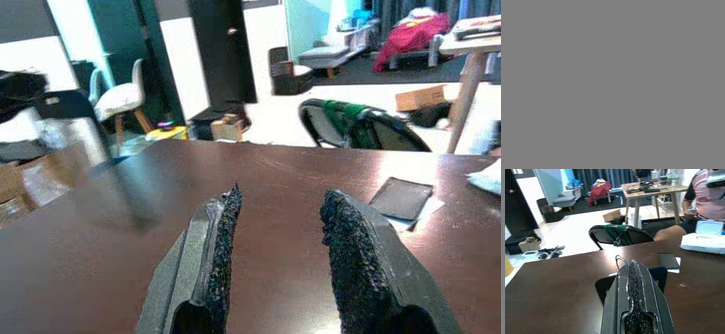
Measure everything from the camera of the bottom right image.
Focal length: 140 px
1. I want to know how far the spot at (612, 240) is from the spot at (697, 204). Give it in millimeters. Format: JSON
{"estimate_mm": 775}
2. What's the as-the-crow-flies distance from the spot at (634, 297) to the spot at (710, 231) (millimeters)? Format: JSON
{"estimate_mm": 591}
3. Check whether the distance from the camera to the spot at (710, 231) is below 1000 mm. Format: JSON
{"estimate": true}
